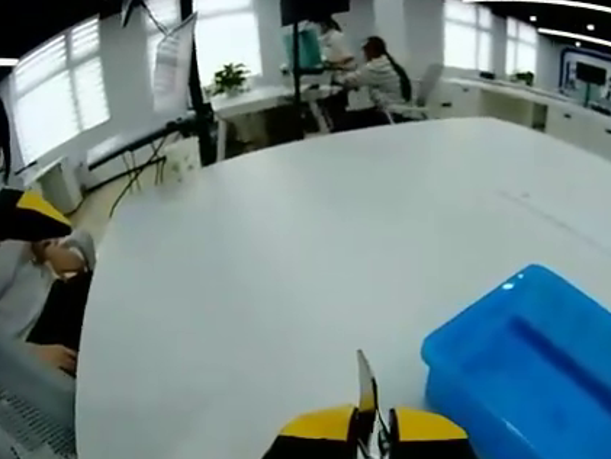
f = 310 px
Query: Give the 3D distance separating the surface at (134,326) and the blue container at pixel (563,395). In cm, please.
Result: 35.7
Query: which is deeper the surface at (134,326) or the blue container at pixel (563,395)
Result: surface at (134,326)
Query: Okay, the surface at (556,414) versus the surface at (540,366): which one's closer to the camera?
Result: surface at (556,414)
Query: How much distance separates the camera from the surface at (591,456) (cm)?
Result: 8.1
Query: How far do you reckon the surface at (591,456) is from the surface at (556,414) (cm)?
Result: 4.2
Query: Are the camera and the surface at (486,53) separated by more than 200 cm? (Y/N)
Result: Y
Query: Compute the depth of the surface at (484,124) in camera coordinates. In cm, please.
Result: 79.7
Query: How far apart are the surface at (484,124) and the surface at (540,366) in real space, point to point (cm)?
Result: 86.6
